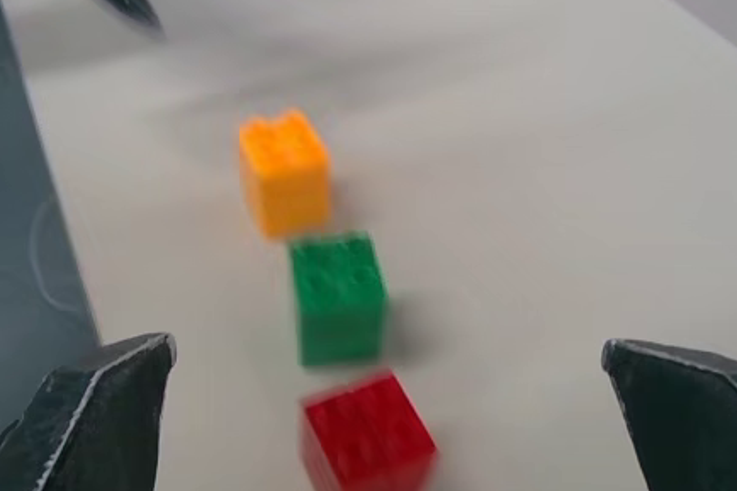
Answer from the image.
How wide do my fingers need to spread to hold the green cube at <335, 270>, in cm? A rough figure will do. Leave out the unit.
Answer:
3
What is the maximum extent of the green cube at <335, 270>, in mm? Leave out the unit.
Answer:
45
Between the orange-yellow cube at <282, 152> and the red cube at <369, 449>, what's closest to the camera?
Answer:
red cube
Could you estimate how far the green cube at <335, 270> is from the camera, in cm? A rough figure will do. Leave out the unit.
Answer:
24
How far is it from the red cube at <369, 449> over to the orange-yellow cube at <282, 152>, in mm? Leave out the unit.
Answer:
128
